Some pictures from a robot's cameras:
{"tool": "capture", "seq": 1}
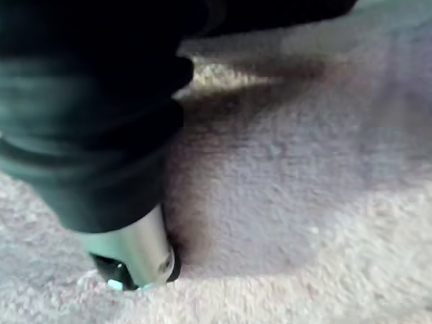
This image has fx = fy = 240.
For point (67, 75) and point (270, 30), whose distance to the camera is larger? point (270, 30)
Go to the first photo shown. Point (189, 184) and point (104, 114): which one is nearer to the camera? point (104, 114)
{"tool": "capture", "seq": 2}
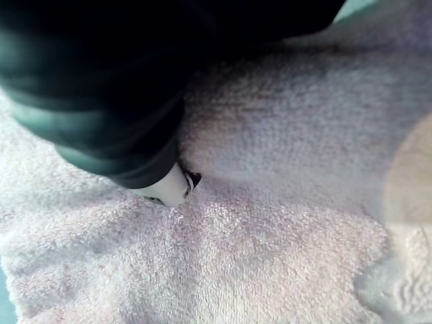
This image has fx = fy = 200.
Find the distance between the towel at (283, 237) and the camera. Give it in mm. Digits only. 111
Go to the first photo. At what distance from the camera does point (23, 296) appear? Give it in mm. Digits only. 100
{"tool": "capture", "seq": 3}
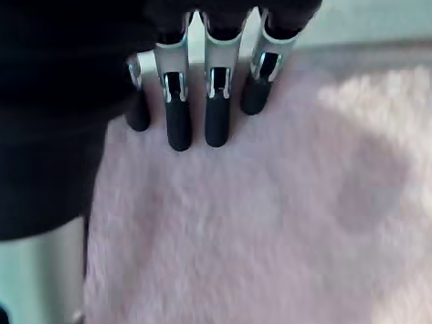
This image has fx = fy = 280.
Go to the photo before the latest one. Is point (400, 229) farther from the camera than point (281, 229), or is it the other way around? point (400, 229)
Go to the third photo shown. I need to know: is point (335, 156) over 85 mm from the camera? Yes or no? yes
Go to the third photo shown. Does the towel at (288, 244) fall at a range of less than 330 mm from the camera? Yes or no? yes
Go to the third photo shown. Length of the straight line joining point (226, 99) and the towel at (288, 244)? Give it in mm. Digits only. 80
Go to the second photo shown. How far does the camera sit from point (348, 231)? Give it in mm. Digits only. 123
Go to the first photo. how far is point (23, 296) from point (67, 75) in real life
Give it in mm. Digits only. 111
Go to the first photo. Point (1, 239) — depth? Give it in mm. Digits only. 97
